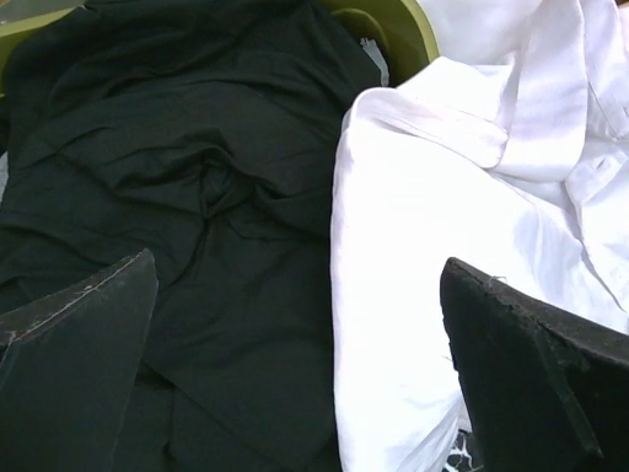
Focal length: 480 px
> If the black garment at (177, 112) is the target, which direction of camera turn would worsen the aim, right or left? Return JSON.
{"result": "right"}
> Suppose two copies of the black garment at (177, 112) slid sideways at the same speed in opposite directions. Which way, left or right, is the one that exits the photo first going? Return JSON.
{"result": "left"}
